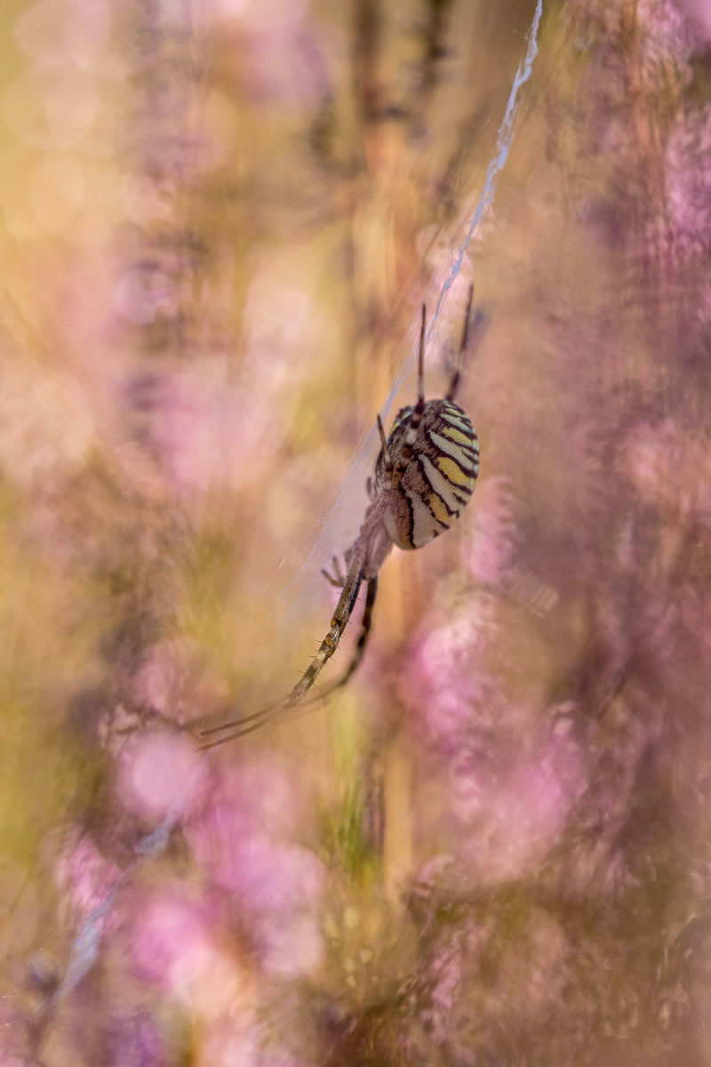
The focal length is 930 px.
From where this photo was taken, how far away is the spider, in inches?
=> 3.0
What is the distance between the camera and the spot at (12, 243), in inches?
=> 2.4
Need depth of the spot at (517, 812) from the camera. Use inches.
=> 2.8
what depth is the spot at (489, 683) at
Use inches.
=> 2.9
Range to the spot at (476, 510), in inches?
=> 3.0
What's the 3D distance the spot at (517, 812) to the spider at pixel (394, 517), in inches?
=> 1.0
